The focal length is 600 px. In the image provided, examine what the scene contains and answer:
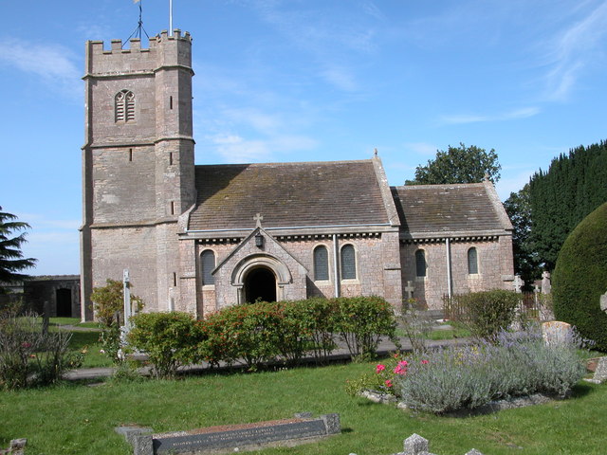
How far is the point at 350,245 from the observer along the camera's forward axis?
2978cm

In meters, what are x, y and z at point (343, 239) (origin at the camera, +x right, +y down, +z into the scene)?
(2.00, 0.59, 29.61)

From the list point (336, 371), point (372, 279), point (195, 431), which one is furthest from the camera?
point (372, 279)

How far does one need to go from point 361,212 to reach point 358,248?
1902 millimetres

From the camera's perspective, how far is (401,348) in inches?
642

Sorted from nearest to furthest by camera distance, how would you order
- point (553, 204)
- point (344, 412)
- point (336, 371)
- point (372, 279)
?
point (344, 412) < point (336, 371) < point (372, 279) < point (553, 204)

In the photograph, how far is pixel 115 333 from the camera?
1623cm

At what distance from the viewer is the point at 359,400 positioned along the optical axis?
1089cm

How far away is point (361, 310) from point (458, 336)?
5331mm

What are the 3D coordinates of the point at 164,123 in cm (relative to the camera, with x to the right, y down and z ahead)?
(-722, -540, 3098)

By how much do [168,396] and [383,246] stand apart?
18544 mm

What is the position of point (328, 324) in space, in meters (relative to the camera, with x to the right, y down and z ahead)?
(0.64, 2.49, 15.27)

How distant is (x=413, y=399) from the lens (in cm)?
980

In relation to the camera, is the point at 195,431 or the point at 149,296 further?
the point at 149,296

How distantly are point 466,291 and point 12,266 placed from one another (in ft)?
72.7

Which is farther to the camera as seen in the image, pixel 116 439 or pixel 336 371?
pixel 336 371

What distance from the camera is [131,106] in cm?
3192

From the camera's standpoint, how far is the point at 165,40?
31375mm

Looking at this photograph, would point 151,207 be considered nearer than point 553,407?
No

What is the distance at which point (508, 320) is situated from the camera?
15.6 m

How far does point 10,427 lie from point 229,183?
74.8 ft

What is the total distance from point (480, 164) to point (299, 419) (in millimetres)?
46629

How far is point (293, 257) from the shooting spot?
27547 millimetres
